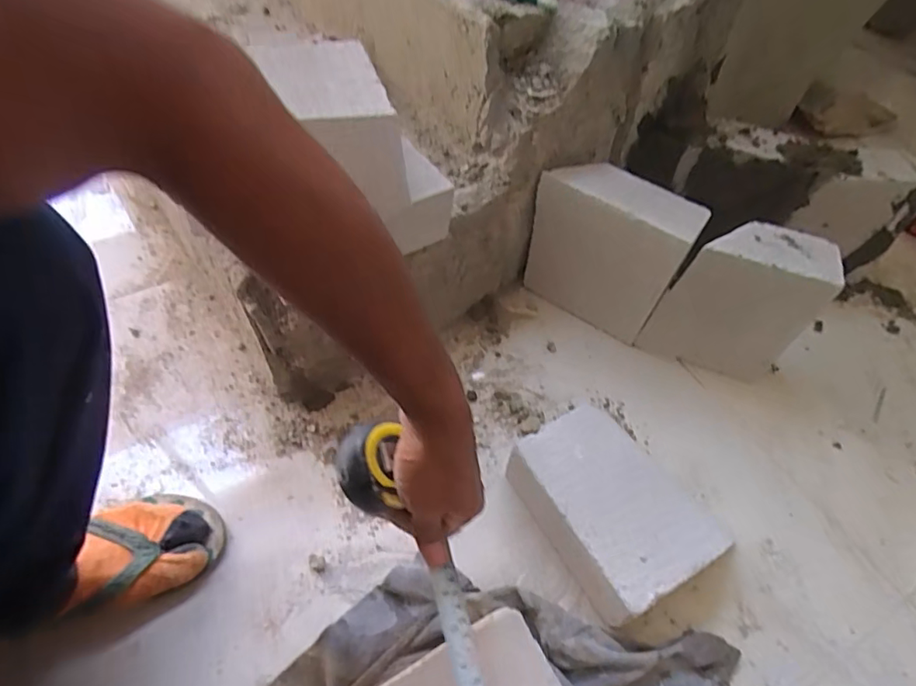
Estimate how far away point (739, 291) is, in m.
0.651
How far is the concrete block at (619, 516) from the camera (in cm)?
57.8
